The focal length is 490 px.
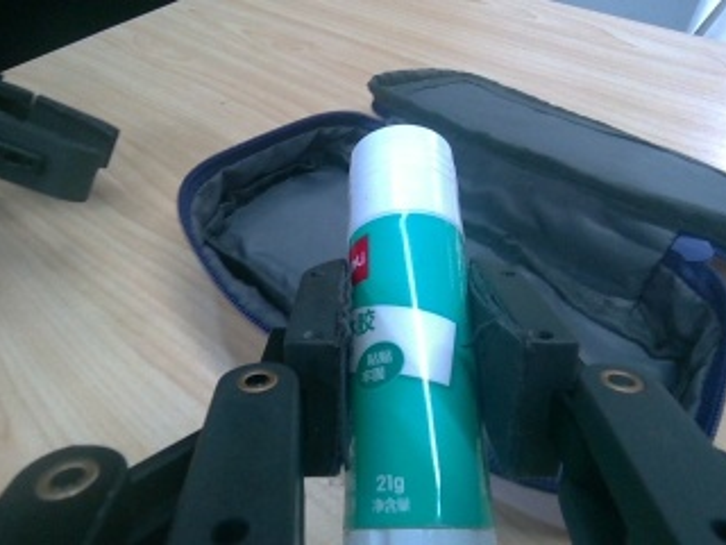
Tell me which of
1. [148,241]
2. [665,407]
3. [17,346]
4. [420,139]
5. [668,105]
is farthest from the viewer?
[668,105]

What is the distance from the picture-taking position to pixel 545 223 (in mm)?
223

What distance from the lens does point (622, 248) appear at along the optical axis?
20.2 cm

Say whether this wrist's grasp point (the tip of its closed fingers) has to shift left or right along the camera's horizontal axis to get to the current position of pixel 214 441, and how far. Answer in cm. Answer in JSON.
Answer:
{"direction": "left", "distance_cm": 2.7}

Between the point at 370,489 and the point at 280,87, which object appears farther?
the point at 280,87

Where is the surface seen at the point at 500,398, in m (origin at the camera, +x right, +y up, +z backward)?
(0.022, -0.020, -0.078)

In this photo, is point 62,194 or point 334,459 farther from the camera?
point 62,194

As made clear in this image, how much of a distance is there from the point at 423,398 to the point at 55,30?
539mm

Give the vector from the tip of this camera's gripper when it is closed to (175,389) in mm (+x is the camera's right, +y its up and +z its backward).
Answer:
(-85, -41, -87)

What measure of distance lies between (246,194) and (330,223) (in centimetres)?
4.6

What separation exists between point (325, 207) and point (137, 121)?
16.7cm

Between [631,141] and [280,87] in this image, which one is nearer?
[631,141]

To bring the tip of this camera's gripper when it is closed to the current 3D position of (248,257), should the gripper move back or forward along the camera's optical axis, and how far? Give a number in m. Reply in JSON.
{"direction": "forward", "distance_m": 0.112}

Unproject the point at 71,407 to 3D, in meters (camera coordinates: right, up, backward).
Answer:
(-0.115, -0.053, -0.195)

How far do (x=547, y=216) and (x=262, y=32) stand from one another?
0.31 m

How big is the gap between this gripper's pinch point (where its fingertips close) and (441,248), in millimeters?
19

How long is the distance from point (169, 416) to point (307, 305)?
0.443 feet

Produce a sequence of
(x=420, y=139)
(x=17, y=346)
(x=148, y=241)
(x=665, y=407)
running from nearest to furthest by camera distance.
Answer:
1. (x=665, y=407)
2. (x=420, y=139)
3. (x=17, y=346)
4. (x=148, y=241)

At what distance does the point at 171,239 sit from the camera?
10.04 inches

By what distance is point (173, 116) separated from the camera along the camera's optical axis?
1.092 feet

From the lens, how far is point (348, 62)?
0.37m

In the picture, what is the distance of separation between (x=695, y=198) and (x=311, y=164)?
0.596ft

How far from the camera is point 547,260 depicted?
222 millimetres

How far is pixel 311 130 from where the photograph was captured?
25.6 centimetres

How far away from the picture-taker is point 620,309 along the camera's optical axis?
0.20m

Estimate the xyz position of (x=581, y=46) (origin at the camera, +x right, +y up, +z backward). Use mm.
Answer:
(170, 176, -380)

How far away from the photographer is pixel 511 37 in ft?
1.29
